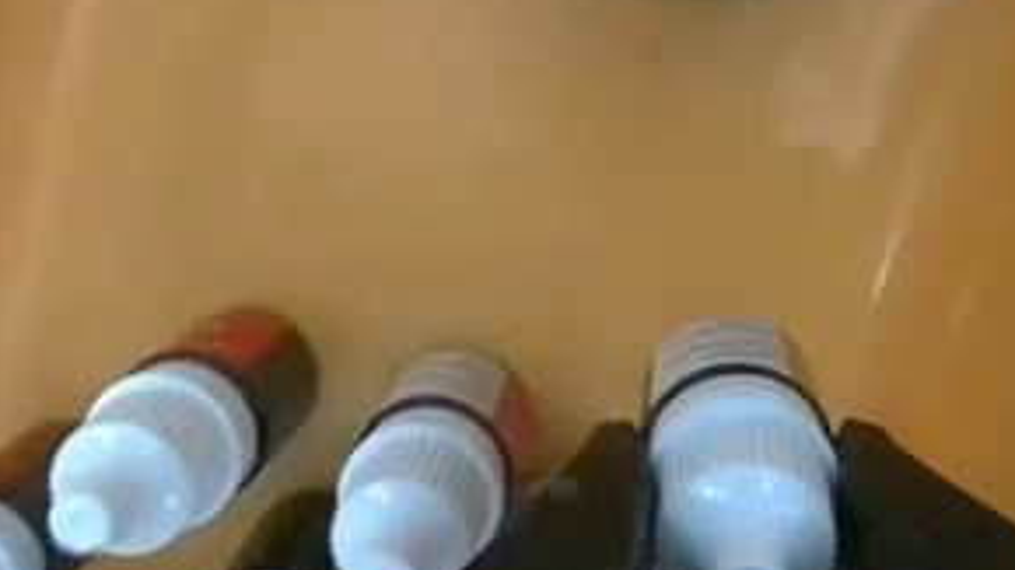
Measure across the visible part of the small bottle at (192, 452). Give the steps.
Actual span ≈ 1.7 cm
Edges: (120, 381), (234, 494)
Span in the image = √((234 − 120)² + (494 − 381)²) = 161 px
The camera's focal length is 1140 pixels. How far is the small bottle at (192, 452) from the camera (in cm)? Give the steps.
Depth = focal length × actual span ÷ span in the image = 1140 × 1.7 ÷ 161 = 12.0 cm
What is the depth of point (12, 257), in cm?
14.9
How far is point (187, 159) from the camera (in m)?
0.146
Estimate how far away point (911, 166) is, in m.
0.144
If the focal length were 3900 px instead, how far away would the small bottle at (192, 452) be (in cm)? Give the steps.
Depth = focal length × actual span ÷ span in the image = 3900 × 1.7 ÷ 161 = 41.2 cm
